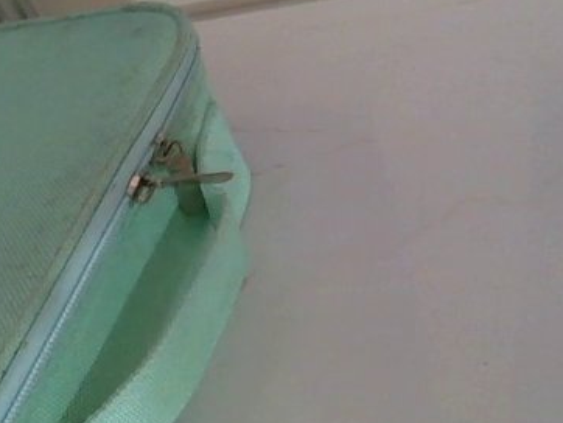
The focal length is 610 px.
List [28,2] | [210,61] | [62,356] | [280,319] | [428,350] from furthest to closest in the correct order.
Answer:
[28,2]
[210,61]
[280,319]
[428,350]
[62,356]

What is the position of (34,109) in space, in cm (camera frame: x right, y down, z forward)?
(-9.8, -4.1, 24.0)

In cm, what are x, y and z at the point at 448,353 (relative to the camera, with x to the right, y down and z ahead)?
(6.0, 5.2, 22.3)

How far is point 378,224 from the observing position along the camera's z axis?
0.27 meters

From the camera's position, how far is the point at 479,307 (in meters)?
0.23

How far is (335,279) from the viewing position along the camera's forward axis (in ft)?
0.85

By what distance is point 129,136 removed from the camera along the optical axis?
20.9 centimetres

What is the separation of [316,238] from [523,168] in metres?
0.09

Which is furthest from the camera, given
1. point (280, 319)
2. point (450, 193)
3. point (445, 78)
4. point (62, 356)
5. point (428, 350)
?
point (445, 78)

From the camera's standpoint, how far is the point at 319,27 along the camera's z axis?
1.279 ft

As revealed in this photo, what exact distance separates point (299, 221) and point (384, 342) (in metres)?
0.08

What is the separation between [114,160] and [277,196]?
11.2cm

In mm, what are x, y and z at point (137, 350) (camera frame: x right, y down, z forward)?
(-45, 44, 189)

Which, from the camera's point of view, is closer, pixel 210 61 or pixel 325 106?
pixel 325 106

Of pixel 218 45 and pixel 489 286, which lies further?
pixel 218 45

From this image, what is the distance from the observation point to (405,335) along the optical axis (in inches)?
9.16

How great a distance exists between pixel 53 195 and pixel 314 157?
0.15 m

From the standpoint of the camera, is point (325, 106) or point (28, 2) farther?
point (28, 2)

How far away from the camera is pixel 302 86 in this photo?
0.35 metres

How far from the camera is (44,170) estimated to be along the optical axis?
211mm

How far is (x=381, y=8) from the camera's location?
0.39m

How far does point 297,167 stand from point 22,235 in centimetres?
15.3
